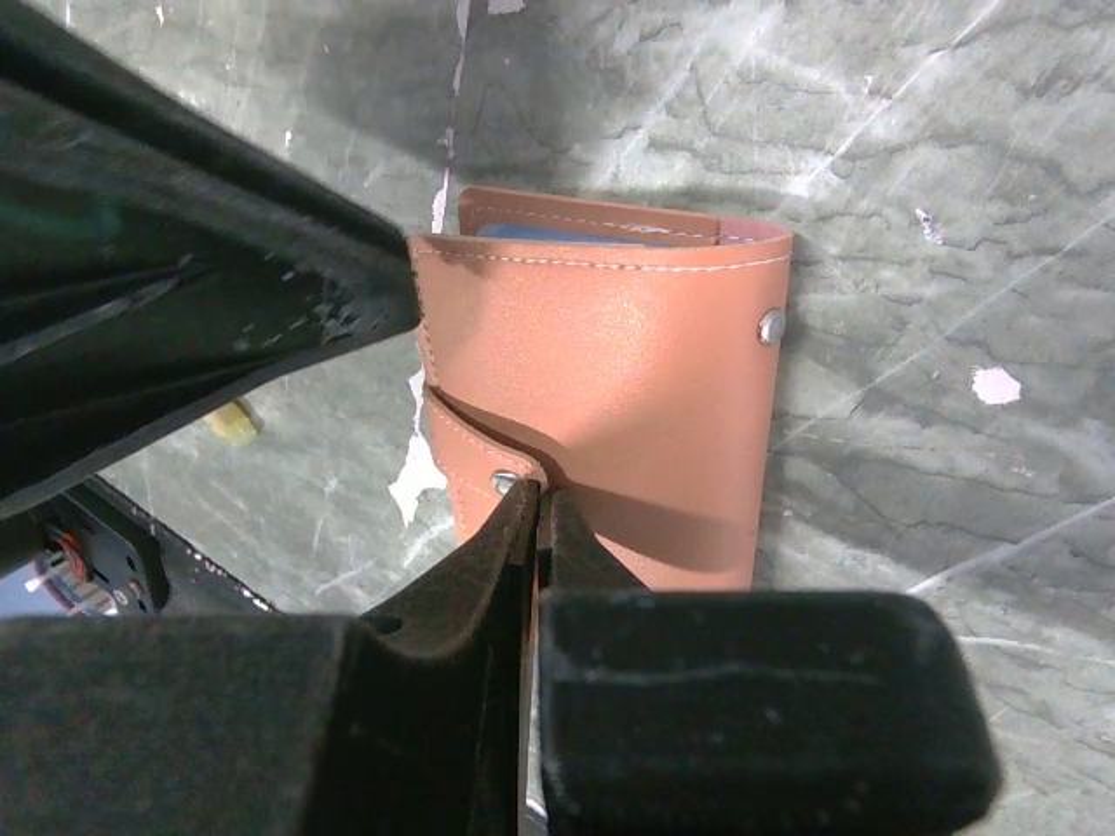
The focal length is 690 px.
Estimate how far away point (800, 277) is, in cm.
12.4
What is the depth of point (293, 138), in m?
0.169
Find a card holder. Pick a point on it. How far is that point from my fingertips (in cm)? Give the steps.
Where the fingertips would meet: at (556, 490), depth ~ 14.9 cm
Card holder: at (601, 366), depth ~ 12.7 cm
Ahead = object depth - fingertip depth = 12.7 - 14.9 = -2.2 cm
Right of the fingertips ~ 0.9 cm
Down from the fingertips ~ -2.5 cm
Distance = sqrt(ahead**2 + right**2 + down**2) = sqrt((-2.2)**2 + 0.9**2 + (-2.5)**2) = 3.4 cm
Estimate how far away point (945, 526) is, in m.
0.131
